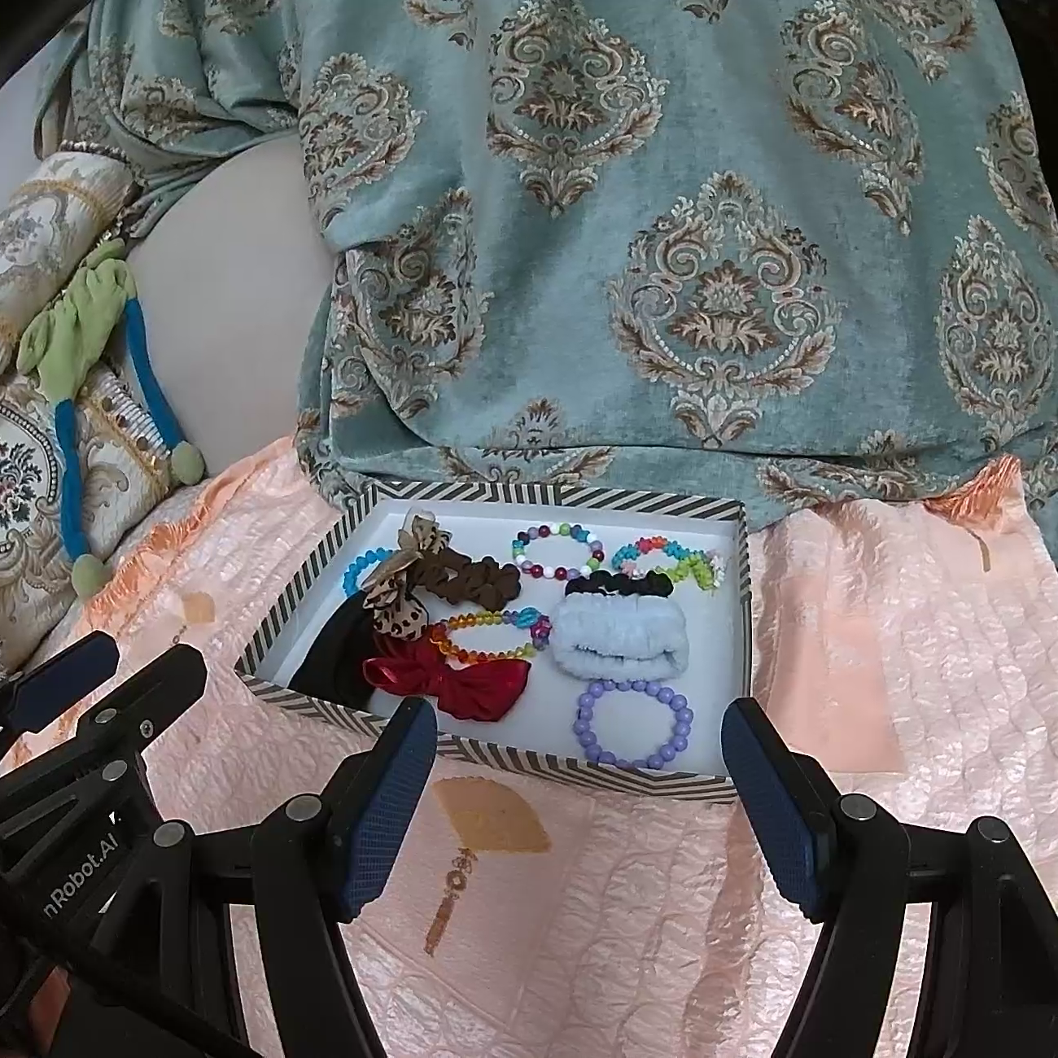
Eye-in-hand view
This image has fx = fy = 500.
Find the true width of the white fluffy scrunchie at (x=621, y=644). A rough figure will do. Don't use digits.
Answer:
Two inches
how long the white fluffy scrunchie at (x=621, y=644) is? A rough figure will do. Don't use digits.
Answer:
Three inches
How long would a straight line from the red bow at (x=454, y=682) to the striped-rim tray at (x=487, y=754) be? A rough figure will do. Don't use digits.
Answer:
Two inches
